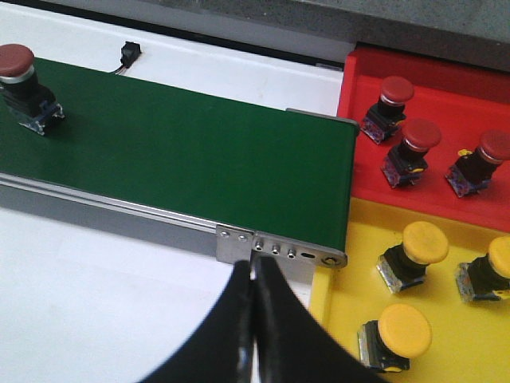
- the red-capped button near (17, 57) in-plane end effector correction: Left by 201 mm / up by 52 mm
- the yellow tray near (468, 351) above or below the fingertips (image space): Below
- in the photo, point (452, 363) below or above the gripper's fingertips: Below
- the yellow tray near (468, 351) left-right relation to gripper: Right
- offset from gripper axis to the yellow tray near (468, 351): Right by 185 mm / down by 190 mm
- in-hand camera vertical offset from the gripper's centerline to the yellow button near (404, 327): Down by 126 mm
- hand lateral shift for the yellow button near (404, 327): Right by 105 mm
